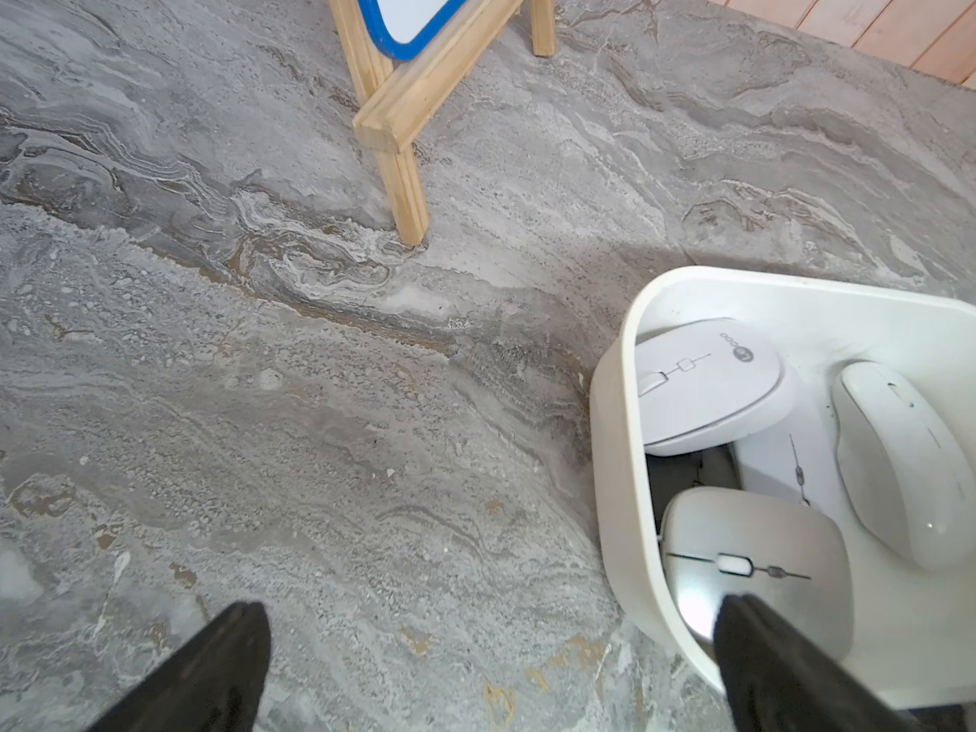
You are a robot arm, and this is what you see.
Which way to the white mouse at pixel <907, 475> from the tool tip, left or right?
right
Describe the move, relative to the hand, that would put the fingertips at the wooden easel at pixel <403, 92>. Measure in cm. No need to be exact. Count right and up and forward as positive.
(-4, 9, 15)
Is the silver mouse at pixel <742, 542> less than 8 cm from where the fingers end? True or false?
false
How much more must the gripper move forward for its fingers to be level with the white mouse at pixel <907, 475> in cm? No need to be exact.
13
